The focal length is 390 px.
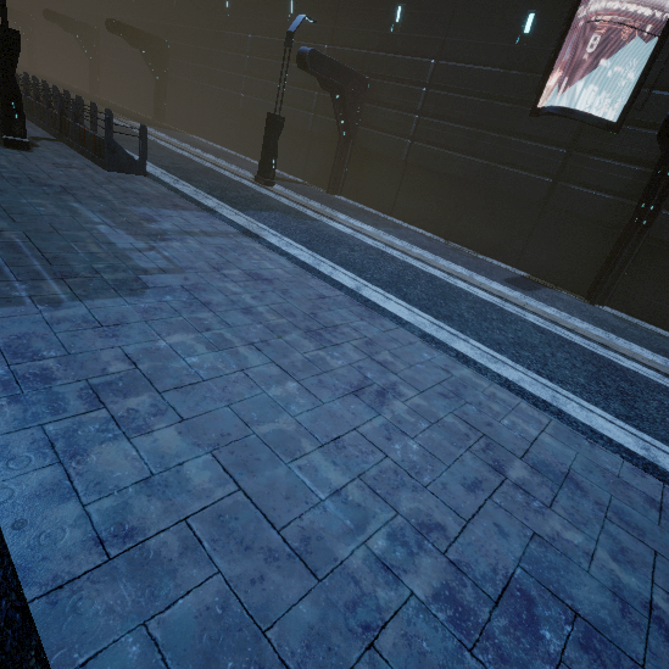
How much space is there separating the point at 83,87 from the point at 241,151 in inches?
1020

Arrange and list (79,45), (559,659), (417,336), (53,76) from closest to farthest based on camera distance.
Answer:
(559,659)
(417,336)
(79,45)
(53,76)

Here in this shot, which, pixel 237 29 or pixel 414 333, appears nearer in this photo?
pixel 414 333

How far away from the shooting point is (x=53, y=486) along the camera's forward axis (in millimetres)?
2500

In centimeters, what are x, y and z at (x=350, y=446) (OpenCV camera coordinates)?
(15, 100, 345)

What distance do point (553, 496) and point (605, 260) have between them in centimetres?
1156

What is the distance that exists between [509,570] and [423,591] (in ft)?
2.44

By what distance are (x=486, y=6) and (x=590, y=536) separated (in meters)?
16.8

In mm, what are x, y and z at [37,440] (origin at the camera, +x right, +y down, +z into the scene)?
(-2020, 725, 2770)

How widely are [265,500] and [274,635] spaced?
2.77ft

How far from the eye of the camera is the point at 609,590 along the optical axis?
2.75m

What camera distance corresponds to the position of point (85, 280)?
4.95 meters

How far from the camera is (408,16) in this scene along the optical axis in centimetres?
1530

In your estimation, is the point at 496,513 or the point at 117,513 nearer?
the point at 117,513

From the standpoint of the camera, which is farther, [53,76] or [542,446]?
[53,76]

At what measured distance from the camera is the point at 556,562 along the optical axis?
286 cm

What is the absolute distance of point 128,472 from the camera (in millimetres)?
2712

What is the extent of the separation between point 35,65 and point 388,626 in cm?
6229

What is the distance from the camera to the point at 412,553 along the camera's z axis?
2650 mm

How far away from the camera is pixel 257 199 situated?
12598 mm

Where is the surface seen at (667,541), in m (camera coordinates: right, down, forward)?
(3.00, 1.86, 3.34)

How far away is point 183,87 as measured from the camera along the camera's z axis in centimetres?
2636

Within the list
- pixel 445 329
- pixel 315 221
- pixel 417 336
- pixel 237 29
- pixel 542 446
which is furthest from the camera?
pixel 237 29
